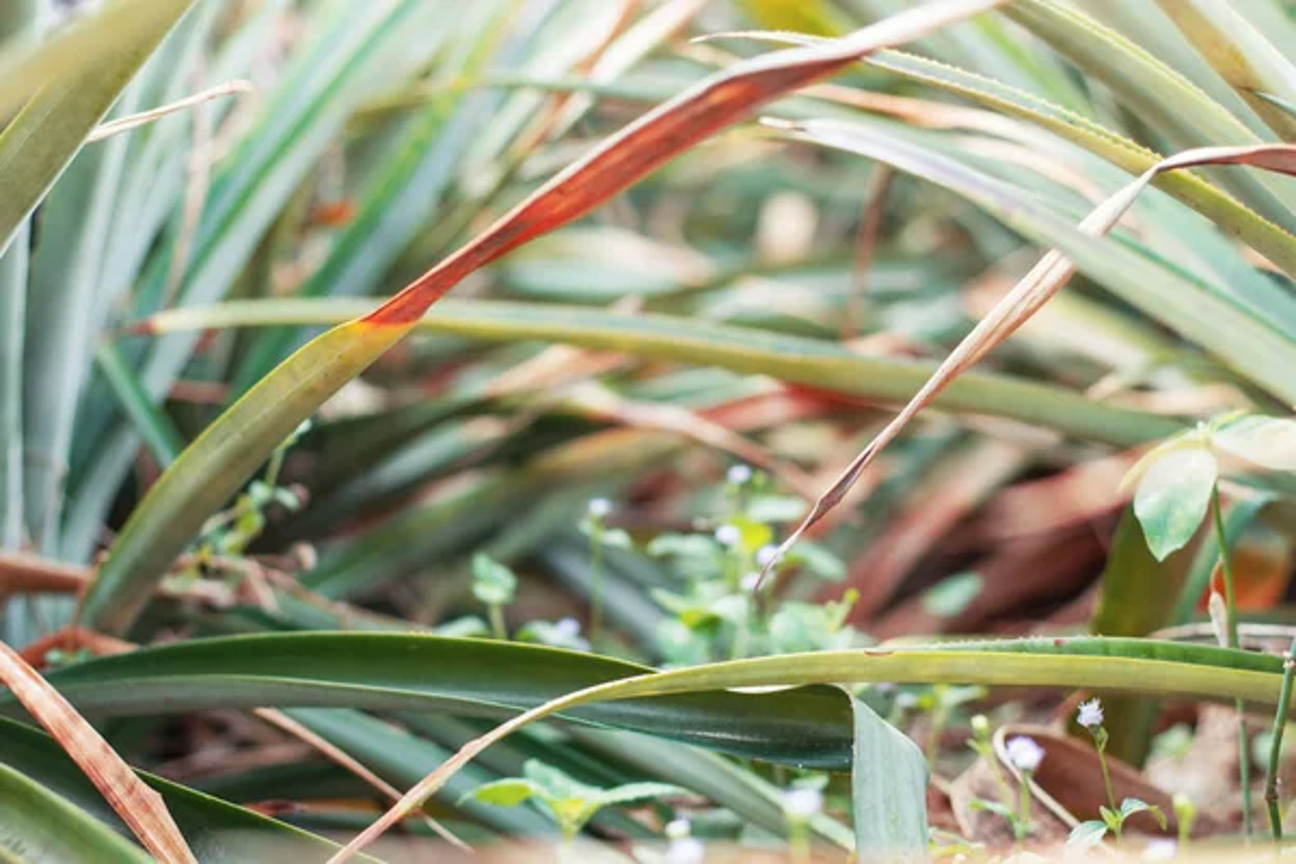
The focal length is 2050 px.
The thin stem near (x=1232, y=644) to the small round green leaf near (x=1176, y=497), how far?
[A] 23 centimeters [B] 15 centimeters [C] 10 centimeters [D] 6 centimeters
[C] 10 centimeters
Does the gap between the lens and point (x=538, y=595) exceed 90 centimeters?
[A] No [B] Yes
[B] Yes
Range to the small green sprout near (x=564, y=795)?
[A] 71 centimeters [B] 47 centimeters [C] 109 centimeters
[A] 71 centimeters
How far is point (x=217, y=363) located from the green leaf near (x=722, y=355)?
[A] 104 centimeters [B] 61 centimeters [C] 21 centimeters [D] 36 centimeters
[D] 36 centimeters
What depth does the camera see the small round green leaf near (x=1176, y=497) at?
[A] 142 centimeters [B] 67 centimeters
[B] 67 centimeters
Distance of point (x=3, y=333) relative to the small green sprout near (x=564, y=795)?
[A] 34 centimeters [B] 62 centimeters
[A] 34 centimeters
